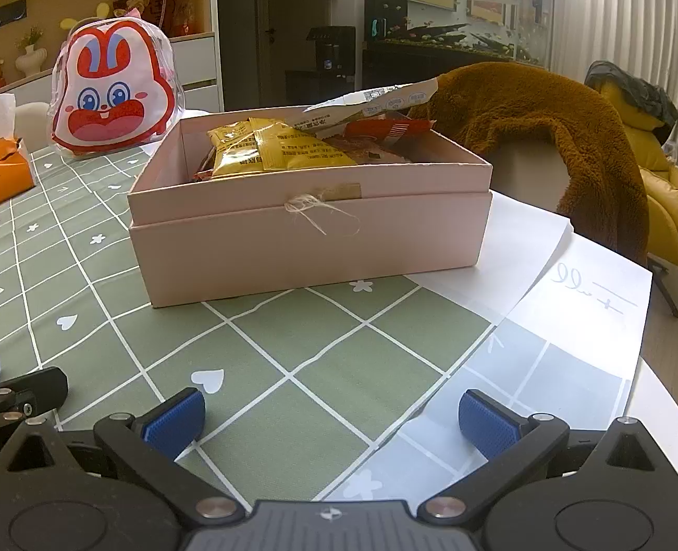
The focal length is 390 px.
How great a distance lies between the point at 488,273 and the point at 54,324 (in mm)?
267

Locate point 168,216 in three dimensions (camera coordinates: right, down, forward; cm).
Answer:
(-8.2, -3.0, 17.4)

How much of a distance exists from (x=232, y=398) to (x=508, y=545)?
13.0cm

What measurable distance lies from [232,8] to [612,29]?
3819 millimetres

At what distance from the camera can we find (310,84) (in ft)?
7.198

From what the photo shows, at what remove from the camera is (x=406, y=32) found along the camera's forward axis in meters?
1.898

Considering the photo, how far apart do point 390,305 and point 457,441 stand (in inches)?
3.34

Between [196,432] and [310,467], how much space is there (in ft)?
0.139

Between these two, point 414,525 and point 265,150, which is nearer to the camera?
point 414,525

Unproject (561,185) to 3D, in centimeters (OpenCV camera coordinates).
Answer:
(32.7, -13.7, 49.6)

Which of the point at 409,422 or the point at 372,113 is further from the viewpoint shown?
the point at 372,113

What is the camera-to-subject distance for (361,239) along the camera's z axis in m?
0.206

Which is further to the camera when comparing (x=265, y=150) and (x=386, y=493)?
(x=265, y=150)

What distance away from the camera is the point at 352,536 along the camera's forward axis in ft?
0.156

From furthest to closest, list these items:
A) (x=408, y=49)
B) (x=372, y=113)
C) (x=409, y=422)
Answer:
(x=408, y=49) → (x=372, y=113) → (x=409, y=422)

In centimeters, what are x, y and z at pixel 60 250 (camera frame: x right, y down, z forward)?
(-22.4, -2.4, 25.4)

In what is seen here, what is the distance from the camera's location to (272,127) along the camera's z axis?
224mm

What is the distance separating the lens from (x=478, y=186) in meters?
0.206

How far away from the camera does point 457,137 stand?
646 millimetres

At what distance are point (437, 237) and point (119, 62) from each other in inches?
20.09

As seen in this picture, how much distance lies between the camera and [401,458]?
0.130 m

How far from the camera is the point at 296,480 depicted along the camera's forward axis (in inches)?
4.83

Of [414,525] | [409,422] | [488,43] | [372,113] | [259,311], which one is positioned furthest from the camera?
[488,43]
